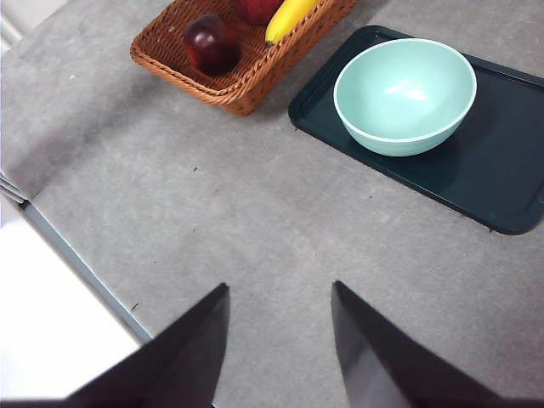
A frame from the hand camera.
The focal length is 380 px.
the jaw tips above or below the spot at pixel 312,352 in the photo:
above
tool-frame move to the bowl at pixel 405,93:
right: 129 mm; up: 34 mm; forward: 303 mm
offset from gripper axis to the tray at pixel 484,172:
right: 183 mm; down: 26 mm
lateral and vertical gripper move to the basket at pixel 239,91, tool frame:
left: 40 mm; up: 37 mm
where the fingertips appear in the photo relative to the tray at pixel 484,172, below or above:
below
